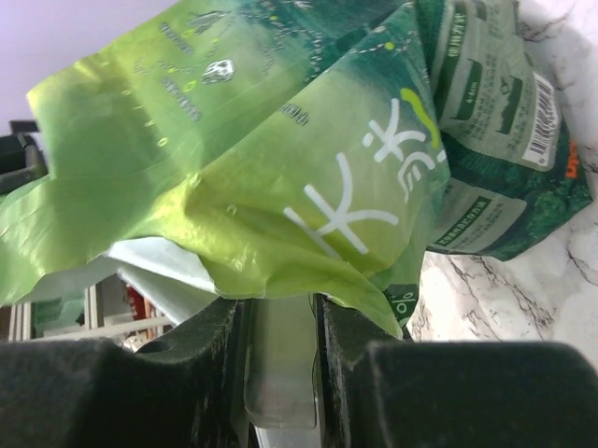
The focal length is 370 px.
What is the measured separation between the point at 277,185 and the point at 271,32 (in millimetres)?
80

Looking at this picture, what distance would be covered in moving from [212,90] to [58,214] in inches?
2.64

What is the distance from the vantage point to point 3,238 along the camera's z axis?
0.367 feet

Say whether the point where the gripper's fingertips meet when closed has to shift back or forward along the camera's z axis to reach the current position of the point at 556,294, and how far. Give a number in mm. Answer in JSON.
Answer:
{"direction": "forward", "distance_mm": 44}

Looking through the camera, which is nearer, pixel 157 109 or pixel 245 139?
pixel 245 139

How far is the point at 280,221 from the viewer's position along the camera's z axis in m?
0.10

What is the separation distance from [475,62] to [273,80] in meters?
0.08

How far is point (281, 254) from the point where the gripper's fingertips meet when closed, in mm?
56

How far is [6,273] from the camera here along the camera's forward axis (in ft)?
0.36

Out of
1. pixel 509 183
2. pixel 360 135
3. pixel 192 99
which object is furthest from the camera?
pixel 509 183

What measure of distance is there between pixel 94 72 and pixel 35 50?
51.0 centimetres

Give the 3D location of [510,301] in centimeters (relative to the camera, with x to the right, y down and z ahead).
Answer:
(12.5, 4.5, 21.7)

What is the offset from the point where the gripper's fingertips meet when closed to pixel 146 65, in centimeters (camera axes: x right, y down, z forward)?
(-5.9, -8.7, 0.4)

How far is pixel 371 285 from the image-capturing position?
0.11 meters

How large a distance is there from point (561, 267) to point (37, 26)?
65.9cm

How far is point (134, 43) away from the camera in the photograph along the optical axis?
163mm

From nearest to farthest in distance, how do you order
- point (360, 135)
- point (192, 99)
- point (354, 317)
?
point (354, 317) < point (360, 135) < point (192, 99)

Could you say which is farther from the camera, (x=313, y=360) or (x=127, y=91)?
(x=127, y=91)

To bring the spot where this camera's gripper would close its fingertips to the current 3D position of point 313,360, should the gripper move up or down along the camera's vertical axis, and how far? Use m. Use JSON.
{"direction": "down", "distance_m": 0.019}

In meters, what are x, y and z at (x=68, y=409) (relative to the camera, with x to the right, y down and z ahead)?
(-0.021, 0.017, 0.033)

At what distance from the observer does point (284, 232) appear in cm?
10.2

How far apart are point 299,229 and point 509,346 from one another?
0.07m

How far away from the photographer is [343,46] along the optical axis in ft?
0.47

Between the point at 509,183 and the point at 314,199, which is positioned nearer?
the point at 314,199

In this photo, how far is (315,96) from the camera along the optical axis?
0.378 ft

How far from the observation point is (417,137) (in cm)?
12.5

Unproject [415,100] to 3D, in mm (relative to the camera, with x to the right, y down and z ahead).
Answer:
(40, -44, 128)
